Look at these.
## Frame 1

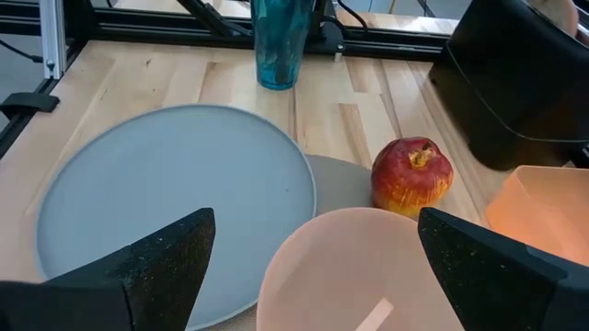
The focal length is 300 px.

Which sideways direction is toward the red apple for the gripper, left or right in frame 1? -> right
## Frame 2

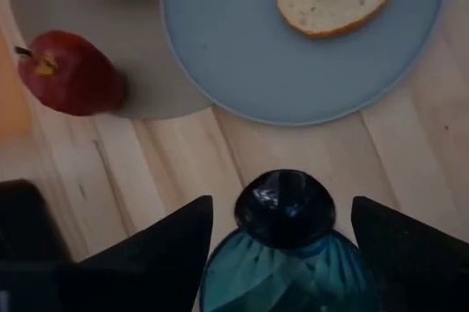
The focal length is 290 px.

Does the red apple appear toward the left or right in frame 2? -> left
